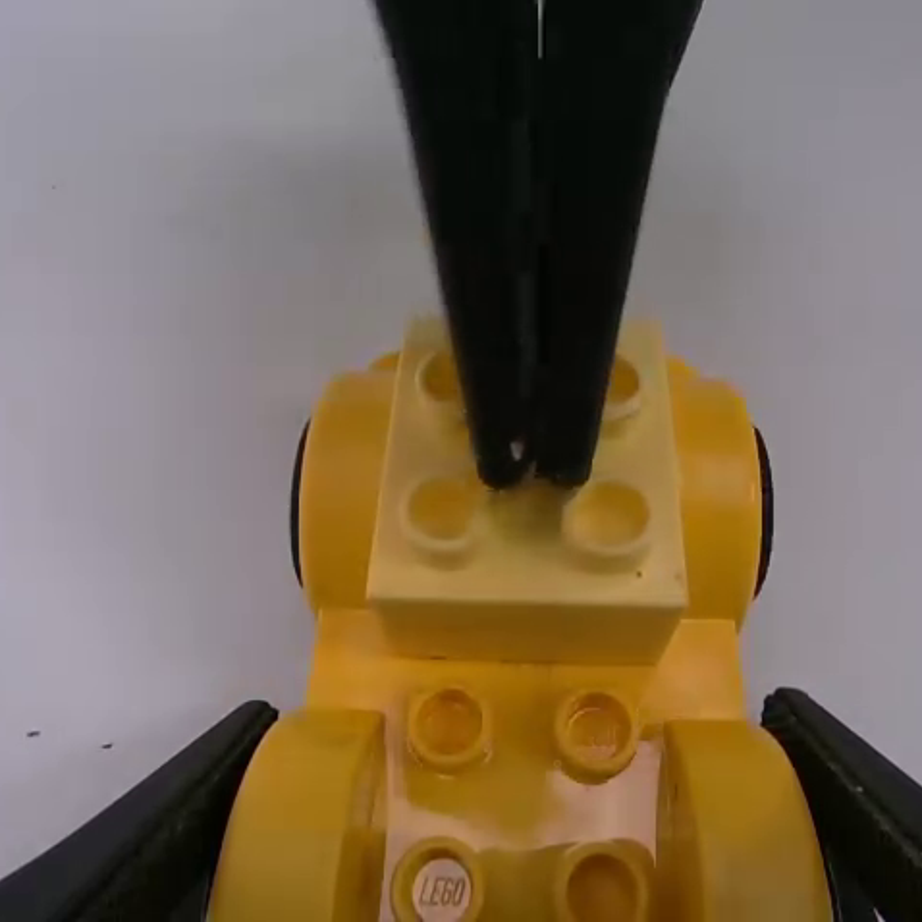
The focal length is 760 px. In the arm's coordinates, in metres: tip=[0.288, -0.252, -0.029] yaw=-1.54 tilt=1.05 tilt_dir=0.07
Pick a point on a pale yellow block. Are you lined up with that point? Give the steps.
Pale yellow block: pixel (529, 631)
Where the gripper would land if lowered straight down: (519, 739)
Offset right in the picture ≈ 0.002 m
Offset up in the picture ≈ 0.006 m
Picture right, in the arm's axes = (cos(yaw), sin(yaw)) = (cos(-1.54), sin(-1.54)) = (0.031, -1.000)
Picture up, in the arm's axes = (-sin(yaw), cos(yaw)) = (1.000, 0.031)
Move = offset right × picture right + offset up × picture up = 0.002 × (0.031, -1.000) + 0.006 × (1.000, 0.031) = (0.006, -0.002) m
New position = tip + move = (0.288, -0.252) + (0.006, -0.002) = (0.294, -0.254) m
Length of the move = √(0.006² + (-0.002)²) = 0.006 m
Lined up (within 0.02 m)? 0.006 < 0.02, so yes
